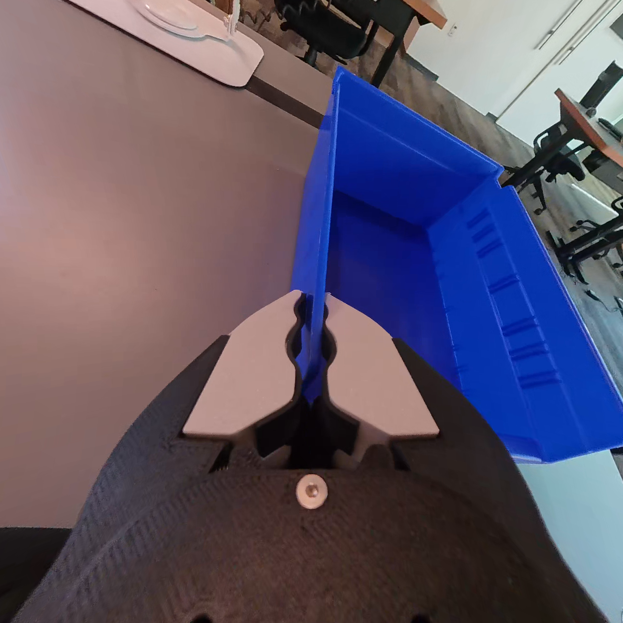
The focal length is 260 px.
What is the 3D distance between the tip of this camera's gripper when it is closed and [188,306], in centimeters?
9.7

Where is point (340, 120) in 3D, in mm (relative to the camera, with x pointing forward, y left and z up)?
(260, -29, 190)

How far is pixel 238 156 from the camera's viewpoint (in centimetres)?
28.1

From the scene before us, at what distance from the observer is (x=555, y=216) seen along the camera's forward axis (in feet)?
9.72

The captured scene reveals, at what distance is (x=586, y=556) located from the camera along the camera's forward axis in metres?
0.23

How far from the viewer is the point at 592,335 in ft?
6.62

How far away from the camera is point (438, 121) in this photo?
2.88m

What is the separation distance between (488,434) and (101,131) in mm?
331

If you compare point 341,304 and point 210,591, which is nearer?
point 210,591

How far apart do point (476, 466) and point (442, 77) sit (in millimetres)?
5036

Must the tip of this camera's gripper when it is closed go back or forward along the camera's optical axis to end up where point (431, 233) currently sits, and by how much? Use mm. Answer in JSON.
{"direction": "forward", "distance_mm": 207}

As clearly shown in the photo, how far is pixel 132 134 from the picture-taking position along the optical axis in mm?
237

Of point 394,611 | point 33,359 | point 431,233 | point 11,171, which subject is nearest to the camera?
point 394,611

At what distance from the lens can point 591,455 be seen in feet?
0.95

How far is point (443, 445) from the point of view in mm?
62

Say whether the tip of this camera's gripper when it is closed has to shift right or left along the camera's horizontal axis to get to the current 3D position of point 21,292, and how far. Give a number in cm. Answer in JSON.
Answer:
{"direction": "left", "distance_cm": 16.7}

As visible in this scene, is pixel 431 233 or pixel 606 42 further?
pixel 606 42

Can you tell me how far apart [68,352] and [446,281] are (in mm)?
344

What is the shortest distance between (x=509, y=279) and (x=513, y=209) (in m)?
0.07

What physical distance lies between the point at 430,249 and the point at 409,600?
0.36m

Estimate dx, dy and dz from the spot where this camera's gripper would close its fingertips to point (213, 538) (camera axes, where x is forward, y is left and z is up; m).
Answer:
(-0.101, 0.015, -0.046)

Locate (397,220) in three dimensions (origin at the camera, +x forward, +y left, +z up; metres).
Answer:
(0.345, -0.113, 0.121)

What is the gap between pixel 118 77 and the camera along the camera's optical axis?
26.1cm

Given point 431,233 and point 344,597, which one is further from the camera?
point 431,233

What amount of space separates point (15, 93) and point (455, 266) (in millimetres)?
430

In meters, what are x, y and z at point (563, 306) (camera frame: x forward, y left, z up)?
(0.207, -0.200, 0.004)

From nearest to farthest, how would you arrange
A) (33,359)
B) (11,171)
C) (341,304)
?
1. (341,304)
2. (33,359)
3. (11,171)
